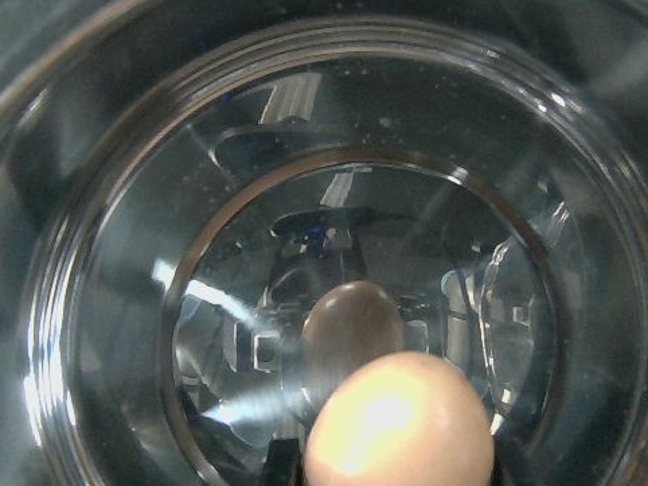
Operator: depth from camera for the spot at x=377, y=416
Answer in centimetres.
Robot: 13 centimetres.
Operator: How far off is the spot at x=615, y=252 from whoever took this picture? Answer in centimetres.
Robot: 19 centimetres.
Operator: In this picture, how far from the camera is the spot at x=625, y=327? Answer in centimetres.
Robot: 20 centimetres.
